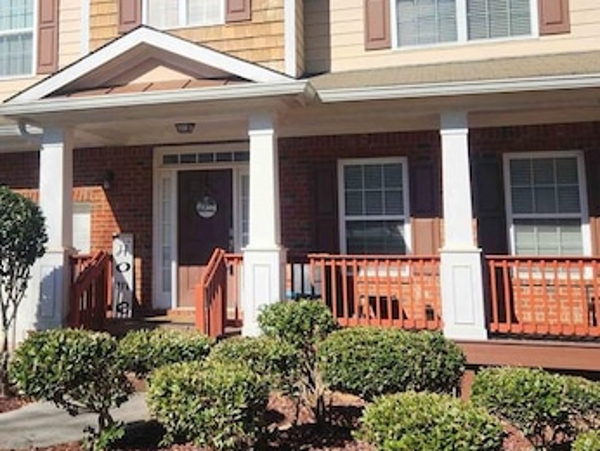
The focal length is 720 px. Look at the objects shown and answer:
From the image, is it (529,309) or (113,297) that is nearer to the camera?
(529,309)

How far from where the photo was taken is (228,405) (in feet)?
15.8

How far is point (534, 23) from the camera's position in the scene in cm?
911

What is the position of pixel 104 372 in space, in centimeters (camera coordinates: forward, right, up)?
(566, -154, -115)

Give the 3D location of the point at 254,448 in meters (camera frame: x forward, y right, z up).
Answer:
(5.13, -0.33, -1.52)

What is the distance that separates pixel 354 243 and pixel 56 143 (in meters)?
4.21

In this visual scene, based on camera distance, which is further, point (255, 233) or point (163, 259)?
point (163, 259)

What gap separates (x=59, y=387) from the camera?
5.47m

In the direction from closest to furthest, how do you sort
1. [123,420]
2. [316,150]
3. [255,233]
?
1. [123,420]
2. [255,233]
3. [316,150]

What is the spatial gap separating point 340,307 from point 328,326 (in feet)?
6.45

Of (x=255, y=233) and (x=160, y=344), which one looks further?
(x=255, y=233)

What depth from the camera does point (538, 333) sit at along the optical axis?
8.06 metres

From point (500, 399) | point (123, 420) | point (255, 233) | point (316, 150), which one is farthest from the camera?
point (316, 150)

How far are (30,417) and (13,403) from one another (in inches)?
23.2

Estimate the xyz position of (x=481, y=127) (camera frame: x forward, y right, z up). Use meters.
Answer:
(9.62, 2.34, 1.30)

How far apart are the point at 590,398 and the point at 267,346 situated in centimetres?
232

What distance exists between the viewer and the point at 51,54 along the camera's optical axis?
10.3 m

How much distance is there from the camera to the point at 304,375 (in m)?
6.22

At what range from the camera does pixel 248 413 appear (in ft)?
15.9

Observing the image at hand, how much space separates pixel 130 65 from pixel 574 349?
230 inches

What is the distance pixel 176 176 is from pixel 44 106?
262cm

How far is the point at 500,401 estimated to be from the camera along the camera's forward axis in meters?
5.39

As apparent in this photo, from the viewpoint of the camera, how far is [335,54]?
963 cm
